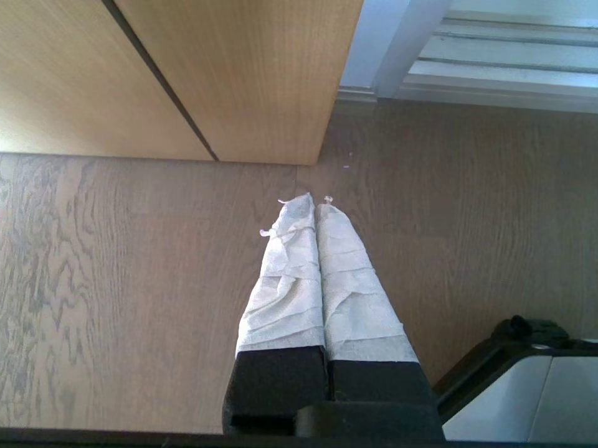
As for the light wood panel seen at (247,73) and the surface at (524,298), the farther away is the surface at (524,298).
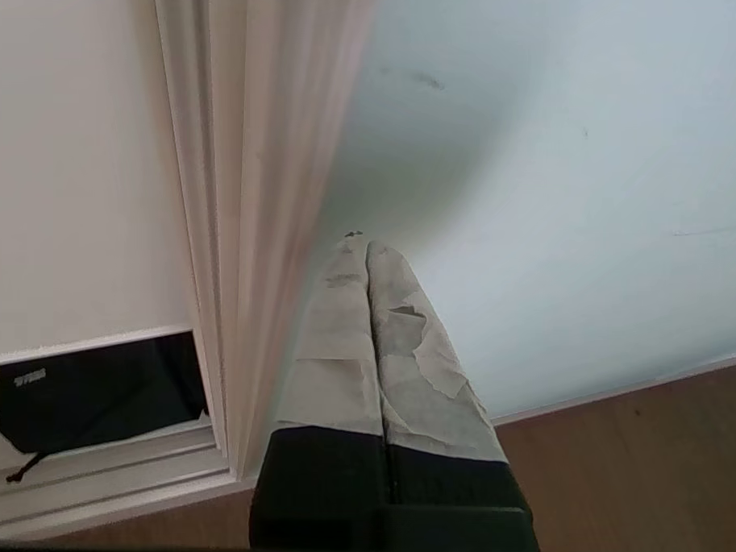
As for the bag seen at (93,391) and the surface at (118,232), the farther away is the bag seen at (93,391).
